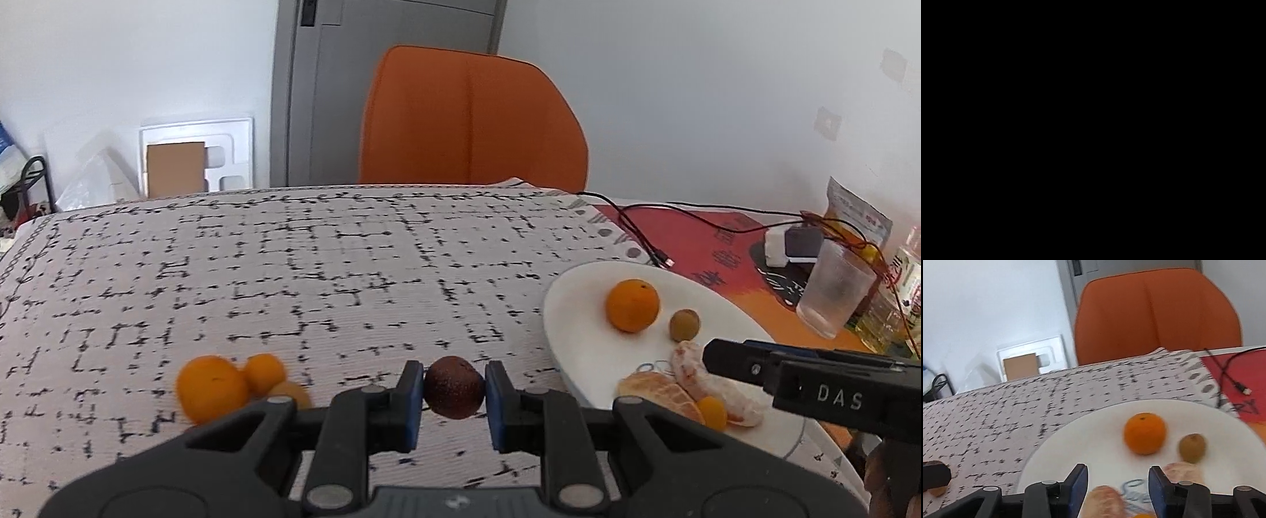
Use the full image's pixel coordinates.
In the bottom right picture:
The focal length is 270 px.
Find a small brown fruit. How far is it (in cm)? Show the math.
Pixel: (1192, 448)
Opposite edges: (1178, 445), (1206, 450)
Size in pixels = √((1206 - 1178)² + (450 - 445)²) = 28 px
Real size ≈ 2.6 cm
Depth = focal length · real size / size in pixels = 270 · 2.6 / 28 = 25.1 cm
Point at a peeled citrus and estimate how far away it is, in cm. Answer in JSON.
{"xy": [1101, 513], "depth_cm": 18.6}
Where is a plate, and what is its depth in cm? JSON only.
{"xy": [1066, 453], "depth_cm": 25.4}
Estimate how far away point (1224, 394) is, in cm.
35.3
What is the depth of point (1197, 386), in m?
0.37
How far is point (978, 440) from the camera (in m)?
0.34
